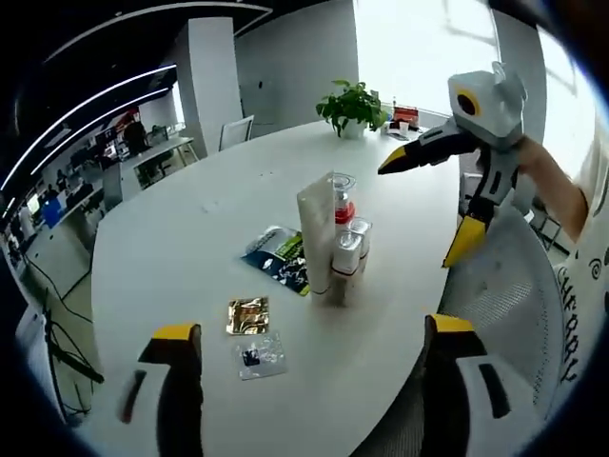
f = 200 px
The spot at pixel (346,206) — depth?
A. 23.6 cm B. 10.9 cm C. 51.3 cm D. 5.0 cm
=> A. 23.6 cm
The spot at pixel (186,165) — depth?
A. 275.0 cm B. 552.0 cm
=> A. 275.0 cm
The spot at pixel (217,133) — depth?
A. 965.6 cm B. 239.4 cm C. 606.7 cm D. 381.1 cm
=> B. 239.4 cm
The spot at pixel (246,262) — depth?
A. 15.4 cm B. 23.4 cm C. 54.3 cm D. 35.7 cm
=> D. 35.7 cm
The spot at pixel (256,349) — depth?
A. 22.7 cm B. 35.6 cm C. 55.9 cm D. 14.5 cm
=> A. 22.7 cm
